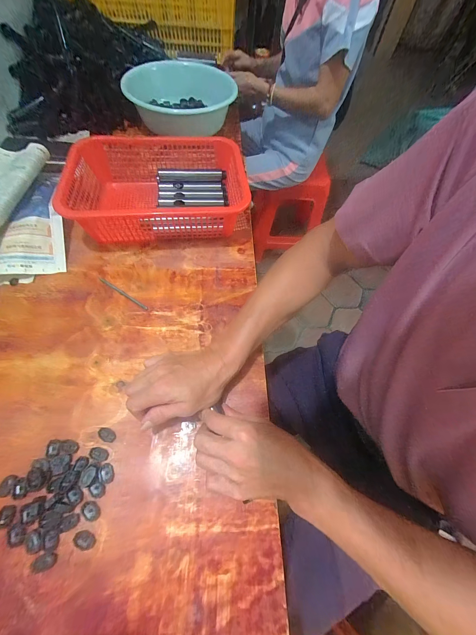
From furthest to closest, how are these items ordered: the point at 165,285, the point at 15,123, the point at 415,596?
the point at 15,123 > the point at 165,285 > the point at 415,596

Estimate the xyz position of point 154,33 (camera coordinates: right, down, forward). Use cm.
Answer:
(-28.7, -97.9, 83.5)

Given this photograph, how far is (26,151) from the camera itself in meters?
0.50

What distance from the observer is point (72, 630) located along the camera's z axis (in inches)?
9.41

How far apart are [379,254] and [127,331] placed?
14.64 inches

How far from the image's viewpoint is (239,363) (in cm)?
33.1

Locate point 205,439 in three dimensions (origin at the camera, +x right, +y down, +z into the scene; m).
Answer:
(-0.037, 0.139, 0.276)

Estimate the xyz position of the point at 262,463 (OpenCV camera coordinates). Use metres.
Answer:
(0.026, 0.156, 0.259)

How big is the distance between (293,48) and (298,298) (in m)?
0.74

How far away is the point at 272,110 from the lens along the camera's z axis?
79.2cm

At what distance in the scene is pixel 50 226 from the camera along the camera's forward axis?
0.45m

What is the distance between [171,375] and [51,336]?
9.03 inches

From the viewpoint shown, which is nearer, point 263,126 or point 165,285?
point 165,285

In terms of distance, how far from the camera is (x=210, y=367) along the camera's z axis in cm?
31.8

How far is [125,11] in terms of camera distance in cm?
83.5

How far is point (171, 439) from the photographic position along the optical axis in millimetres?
328

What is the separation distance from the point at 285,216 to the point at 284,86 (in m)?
0.46

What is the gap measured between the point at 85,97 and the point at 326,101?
0.68m

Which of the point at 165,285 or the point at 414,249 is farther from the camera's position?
the point at 165,285

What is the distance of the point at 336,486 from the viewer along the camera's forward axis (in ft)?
0.85

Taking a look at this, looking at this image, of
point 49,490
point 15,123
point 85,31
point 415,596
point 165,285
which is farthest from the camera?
point 85,31

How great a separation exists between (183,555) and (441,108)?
2.36m

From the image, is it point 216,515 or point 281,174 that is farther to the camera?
point 281,174
